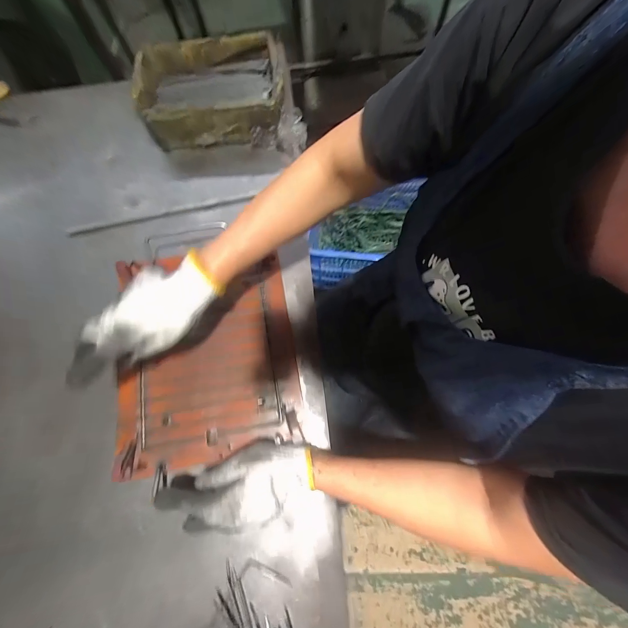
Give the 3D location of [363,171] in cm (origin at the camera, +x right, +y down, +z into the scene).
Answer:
(5.5, -15.7, 32.2)

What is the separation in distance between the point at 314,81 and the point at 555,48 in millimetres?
1642

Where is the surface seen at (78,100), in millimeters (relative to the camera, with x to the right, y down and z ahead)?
(-491, -445, 604)

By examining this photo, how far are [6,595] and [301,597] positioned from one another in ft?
1.124

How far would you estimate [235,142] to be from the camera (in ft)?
1.775

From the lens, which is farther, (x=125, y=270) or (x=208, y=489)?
(x=125, y=270)

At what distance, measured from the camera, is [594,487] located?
19.2cm

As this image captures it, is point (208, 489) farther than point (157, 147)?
No

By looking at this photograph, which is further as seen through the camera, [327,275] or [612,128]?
[327,275]

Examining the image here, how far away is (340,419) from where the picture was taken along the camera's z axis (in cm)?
65.9

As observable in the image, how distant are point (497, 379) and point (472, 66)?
8.49 inches

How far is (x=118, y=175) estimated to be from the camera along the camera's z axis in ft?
1.728

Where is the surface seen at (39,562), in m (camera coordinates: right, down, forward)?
(-0.329, 0.297, 0.348)

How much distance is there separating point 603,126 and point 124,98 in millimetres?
806

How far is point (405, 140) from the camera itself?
9.76 inches

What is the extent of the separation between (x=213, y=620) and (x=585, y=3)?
0.597 metres

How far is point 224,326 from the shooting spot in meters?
0.423

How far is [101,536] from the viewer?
0.361 metres

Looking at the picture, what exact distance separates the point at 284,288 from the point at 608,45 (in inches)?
14.86

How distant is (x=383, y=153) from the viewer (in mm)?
260

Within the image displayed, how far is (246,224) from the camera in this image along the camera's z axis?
0.340 meters

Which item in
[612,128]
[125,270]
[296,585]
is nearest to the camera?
[612,128]

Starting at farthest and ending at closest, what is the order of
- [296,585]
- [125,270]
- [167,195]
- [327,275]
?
[327,275] > [167,195] > [125,270] > [296,585]
